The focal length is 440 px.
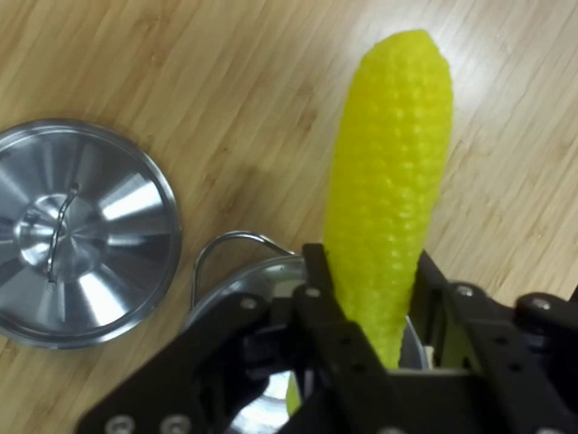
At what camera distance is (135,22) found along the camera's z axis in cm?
23.4

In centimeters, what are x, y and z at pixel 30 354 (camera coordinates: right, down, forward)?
(-14.2, 7.5, 24.2)

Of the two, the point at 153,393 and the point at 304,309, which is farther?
the point at 304,309

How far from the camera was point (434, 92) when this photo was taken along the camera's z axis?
0.414 ft

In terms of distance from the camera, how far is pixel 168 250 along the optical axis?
0.793 feet

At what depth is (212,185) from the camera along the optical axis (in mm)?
245

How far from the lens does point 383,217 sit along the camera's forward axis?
0.136m

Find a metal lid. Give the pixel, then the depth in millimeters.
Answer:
(62, 240), 235 millimeters

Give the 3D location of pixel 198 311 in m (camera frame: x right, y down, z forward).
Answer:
(-0.050, 0.052, 0.242)

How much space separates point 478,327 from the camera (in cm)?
10.3

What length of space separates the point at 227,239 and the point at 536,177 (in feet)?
0.604

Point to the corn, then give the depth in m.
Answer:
(391,151), 0.130 m

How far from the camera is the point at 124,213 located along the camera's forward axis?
238 millimetres

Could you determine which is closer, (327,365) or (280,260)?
(327,365)

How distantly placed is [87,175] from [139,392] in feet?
0.578

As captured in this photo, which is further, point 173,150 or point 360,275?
point 173,150

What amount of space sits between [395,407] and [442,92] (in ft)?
0.296

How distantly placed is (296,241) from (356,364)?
163 millimetres

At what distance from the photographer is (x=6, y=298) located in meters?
0.234
